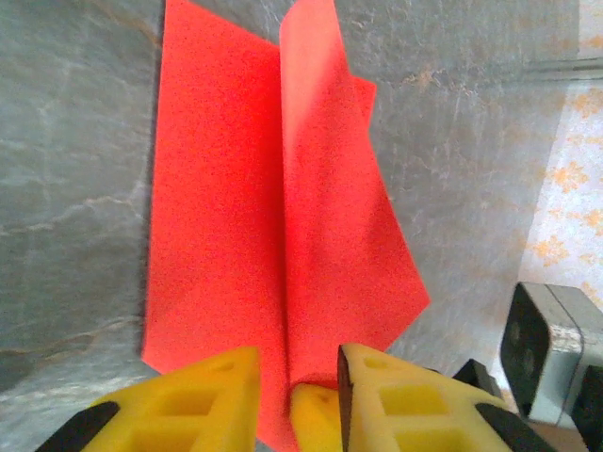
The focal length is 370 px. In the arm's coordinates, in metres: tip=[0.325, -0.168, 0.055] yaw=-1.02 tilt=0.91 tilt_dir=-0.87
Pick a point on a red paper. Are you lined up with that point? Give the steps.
Red paper: pixel (258, 198)
Going straight down, the gripper lands at: (200, 310)
Gap right in the image ≈ 0.027 m
Gap up in the image ≈ 0.031 m
Image right, in the arm's axes = (cos(yaw), sin(yaw)) = (cos(-1.02), sin(-1.02)) = (0.523, -0.852)
Image up, in the arm's axes = (-sin(yaw), cos(yaw)) = (0.852, 0.523)
Move = gap right · image right + gap up · image up = 0.027 · (0.523, -0.852) + 0.031 · (0.852, 0.523) = (0.041, -0.007) m
New position = tip + move = (0.325, -0.168) + (0.041, -0.007) = (0.366, -0.175) m
Length of the move = √(0.041² + (-0.007)²) = 0.042 m
Lined up (within 0.02 m)? 0.042 ≥ 0.02, so no
